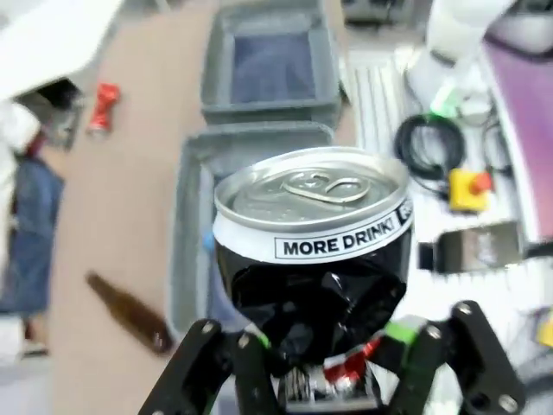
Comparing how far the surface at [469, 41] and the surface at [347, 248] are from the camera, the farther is the surface at [469, 41].
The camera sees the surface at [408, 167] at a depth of 599 mm.
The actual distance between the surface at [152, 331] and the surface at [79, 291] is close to 209 mm.
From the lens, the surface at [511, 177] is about 565 mm away.
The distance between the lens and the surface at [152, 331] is 415 mm.
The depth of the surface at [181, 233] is 414 mm.
